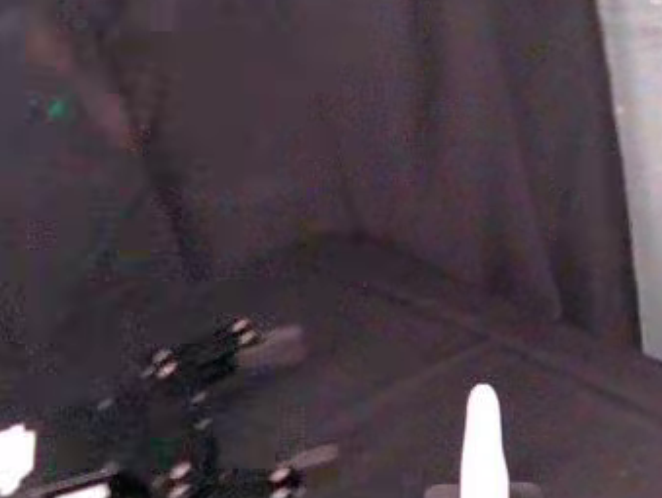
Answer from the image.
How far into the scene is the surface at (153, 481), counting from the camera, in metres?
0.347 m.
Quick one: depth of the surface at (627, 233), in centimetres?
86.7 cm.
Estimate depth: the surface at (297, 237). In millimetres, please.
889 mm.
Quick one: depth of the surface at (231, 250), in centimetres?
87.0 cm.
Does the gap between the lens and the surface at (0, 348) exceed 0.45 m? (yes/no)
Yes.
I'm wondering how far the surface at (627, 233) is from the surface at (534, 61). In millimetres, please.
232 mm.
